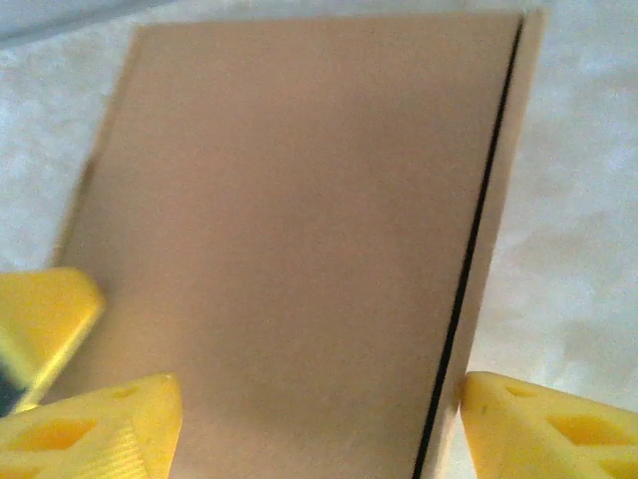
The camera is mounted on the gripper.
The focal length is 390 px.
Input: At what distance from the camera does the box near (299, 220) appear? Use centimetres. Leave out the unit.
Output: 12
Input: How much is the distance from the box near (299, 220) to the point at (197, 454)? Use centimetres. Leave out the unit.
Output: 7
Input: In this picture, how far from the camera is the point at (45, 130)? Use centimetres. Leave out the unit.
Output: 25
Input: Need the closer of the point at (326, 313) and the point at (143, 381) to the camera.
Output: point at (143, 381)
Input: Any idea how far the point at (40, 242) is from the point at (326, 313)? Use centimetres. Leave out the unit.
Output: 21
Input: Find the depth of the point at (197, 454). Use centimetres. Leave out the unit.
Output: 11
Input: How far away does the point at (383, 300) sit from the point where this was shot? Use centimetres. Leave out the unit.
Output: 10
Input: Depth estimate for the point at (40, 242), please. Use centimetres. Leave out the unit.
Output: 23
